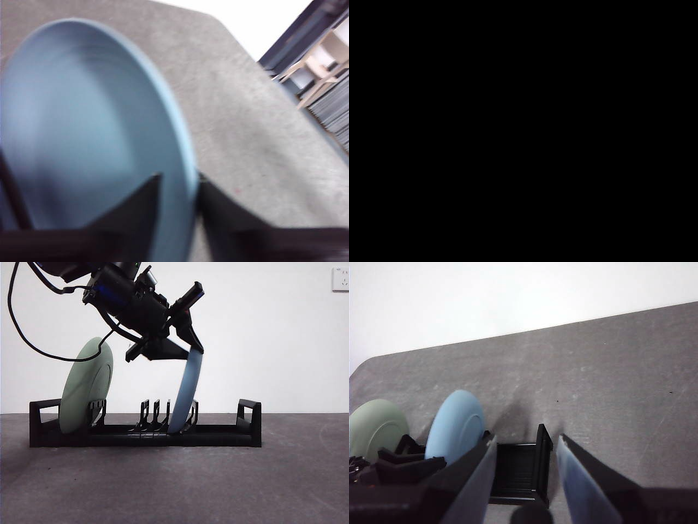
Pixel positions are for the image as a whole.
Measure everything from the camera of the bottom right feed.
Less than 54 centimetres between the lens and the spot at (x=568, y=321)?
no
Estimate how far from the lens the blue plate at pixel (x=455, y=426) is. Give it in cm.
approx. 34.9 centimetres
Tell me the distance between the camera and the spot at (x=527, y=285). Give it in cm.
approx. 67.1 centimetres
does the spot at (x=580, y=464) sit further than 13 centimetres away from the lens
no
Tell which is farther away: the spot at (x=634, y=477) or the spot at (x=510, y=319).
the spot at (x=510, y=319)
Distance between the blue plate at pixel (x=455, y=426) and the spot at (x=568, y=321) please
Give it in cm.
approx. 51.6 centimetres
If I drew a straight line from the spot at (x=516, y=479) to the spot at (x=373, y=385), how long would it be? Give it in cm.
approx. 65.4 centimetres
